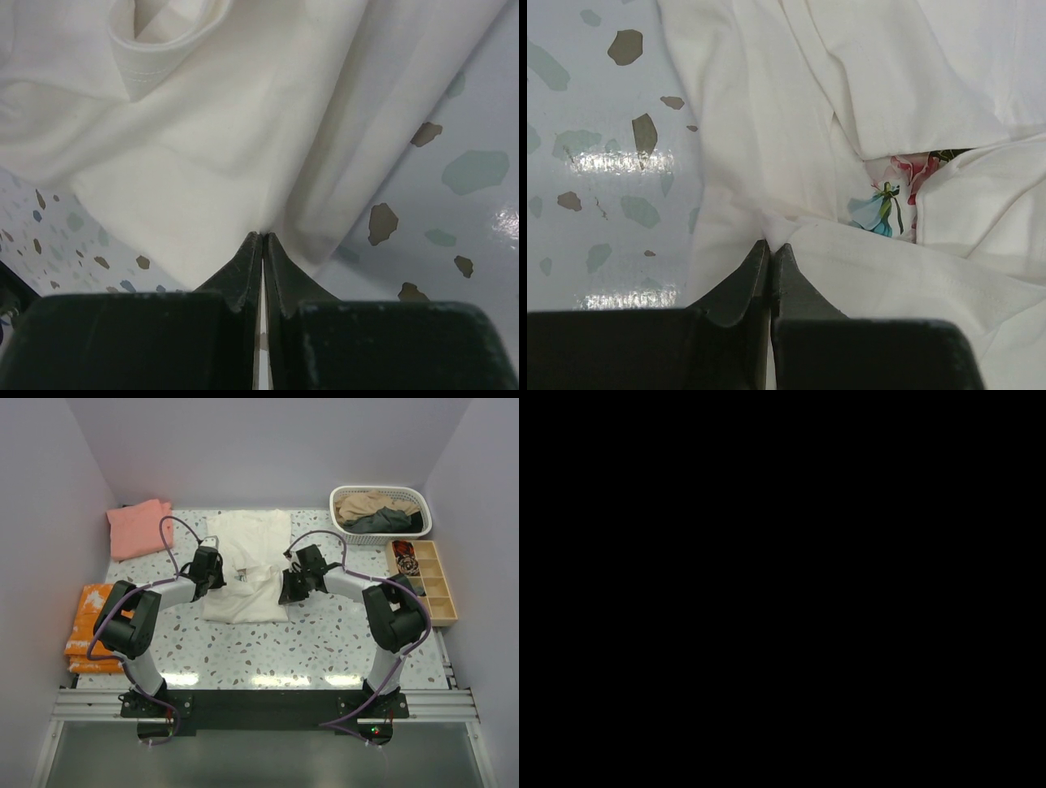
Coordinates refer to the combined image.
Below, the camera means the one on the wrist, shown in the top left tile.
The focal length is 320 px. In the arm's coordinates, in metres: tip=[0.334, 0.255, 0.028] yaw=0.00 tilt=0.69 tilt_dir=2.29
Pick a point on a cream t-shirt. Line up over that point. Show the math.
Cream t-shirt: pixel (218, 138)
Going straight down, the gripper lands at: (275, 228)
Offset right in the image ≈ -0.028 m
Offset up in the image ≈ 0.043 m
Image right, in the arm's axes = (cos(yaw), sin(yaw)) = (cos(0.00), sin(0.00)) = (1.000, 0.000)
Image up, in the arm's axes = (-sin(yaw), cos(yaw)) = (0.000, 1.000)
Move = offset right · image right + offset up · image up = -0.028 · (1.000, 0.000) + 0.043 · (0.000, 1.000) = (-0.028, 0.043) m
Goal = tip + move = (0.334, 0.255) + (-0.028, 0.043) = (0.306, 0.298) m
Length of the move = √((-0.028)² + 0.043²) = 0.051 m
Already lined up (within 0.02 m)? 0.051 ≥ 0.02, so no
